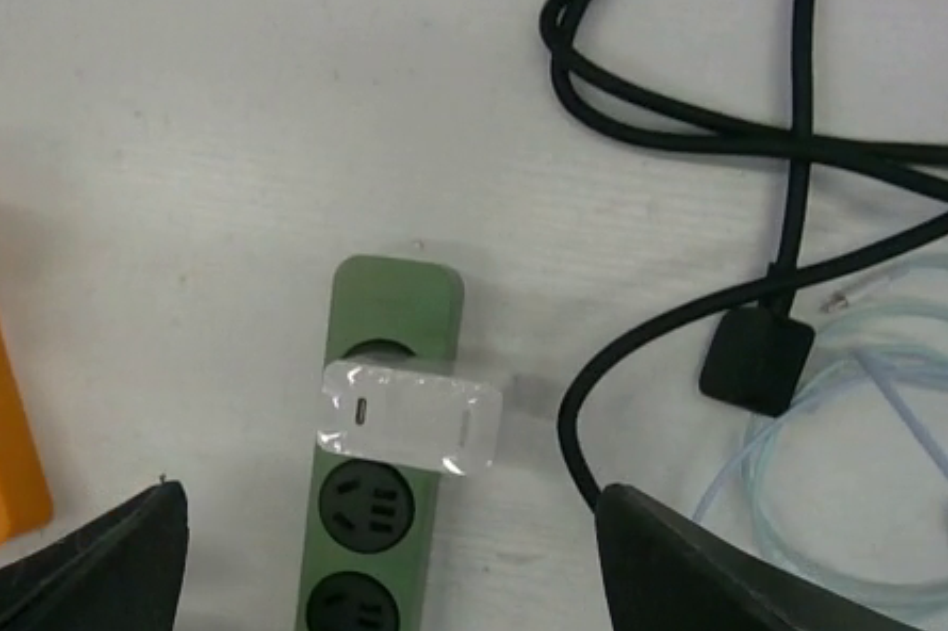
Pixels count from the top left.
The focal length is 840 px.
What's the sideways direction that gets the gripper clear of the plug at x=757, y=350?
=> Left.
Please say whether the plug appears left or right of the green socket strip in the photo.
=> Right.
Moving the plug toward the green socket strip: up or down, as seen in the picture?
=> Down.
